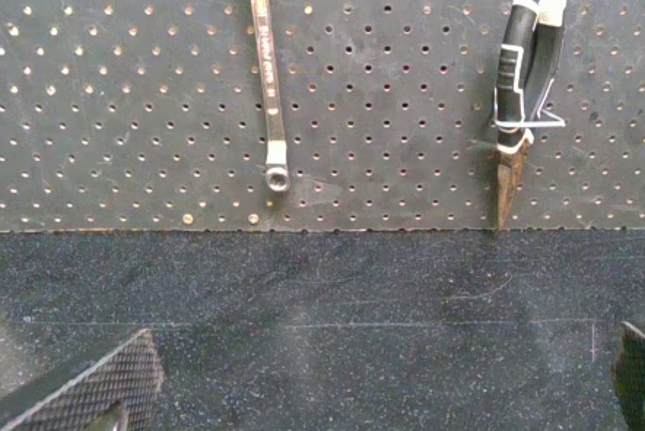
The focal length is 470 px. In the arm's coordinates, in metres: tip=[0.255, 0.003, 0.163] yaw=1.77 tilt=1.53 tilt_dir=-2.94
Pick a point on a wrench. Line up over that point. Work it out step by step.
Wrench: at (264, 62)
Spot straight below the gripper: below the image
Gap right in the image ≈ -0.087 m
Gap up in the image ≈ 0.239 m
Image right, in the arm's axes = (cos(yaw), sin(yaw)) = (cos(1.77), sin(1.77)) = (-0.198, 0.980)
Image up, in the arm's axes = (-sin(yaw), cos(yaw)) = (-0.980, -0.198)
Move = gap right × image right + gap up × image up = -0.087 × (-0.198, 0.980) + 0.239 × (-0.980, -0.198) = (-0.217, -0.133) m
Target = tip + move = (0.255, 0.003) + (-0.217, -0.133) = (0.038, -0.130) m
Distance to move = √((-0.217)² + (-0.133)²) = 0.255 m
Lined up before the move (within 0.02 m)? 0.255 ≥ 0.02, so no
